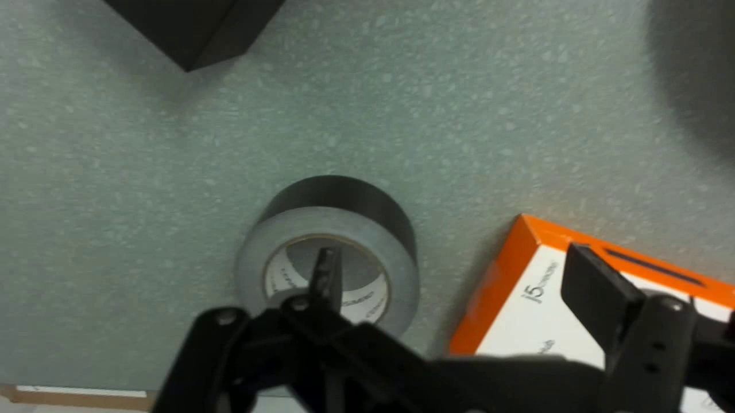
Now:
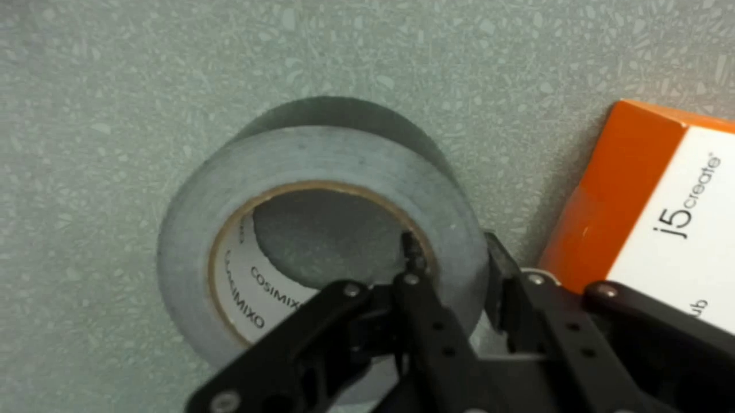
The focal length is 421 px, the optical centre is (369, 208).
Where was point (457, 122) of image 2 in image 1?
[424, 210]
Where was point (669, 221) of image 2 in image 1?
[531, 292]
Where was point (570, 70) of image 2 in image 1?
[494, 192]
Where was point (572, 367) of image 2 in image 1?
on the gripper
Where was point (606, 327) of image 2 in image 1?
on the gripper
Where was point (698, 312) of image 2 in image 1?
[548, 348]
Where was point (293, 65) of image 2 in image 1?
[331, 165]
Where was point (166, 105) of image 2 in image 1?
[251, 175]
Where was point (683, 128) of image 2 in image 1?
[538, 243]
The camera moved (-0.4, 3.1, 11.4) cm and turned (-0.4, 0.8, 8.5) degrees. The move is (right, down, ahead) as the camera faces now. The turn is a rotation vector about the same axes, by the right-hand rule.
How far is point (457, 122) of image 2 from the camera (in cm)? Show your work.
Same point in image 1: (424, 210)
Lens distortion: small
Corrected for the turn = (424, 210) rotated by (0.4, -0.8, -8.5) degrees = (418, 199)
Parallax in y = 199 - 122 = 77 px
Pixels from centre = 199 - 208 = -9 px
Depth = (focal length × move down - pixels from centre × move ahead) / parallax = (421 × 3.1 - (-9) × 11.4) / 77 = (1305.1 - (-102.6)) / 77 = 1407.7 / 77 = 18.3 cm
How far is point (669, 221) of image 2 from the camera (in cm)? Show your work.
Same point in image 1: (531, 292)
Lens distortion: small
Corrected for the turn = (531, 292) rotated by (0.4, -0.8, -8.5) degrees = (534, 264)
Parallax in x = 534 - 669 = -135 px
Pixels from centre = 534 - 369 = 165 px
Depth = (focal length × move right - pixels from centre × move ahead) / parallax = (421 × (-0.4) - 165 × 11.4) / (-135) = (-168.4 - 1881) / (-135) = -2049.4 / (-135) = 15.2 cm
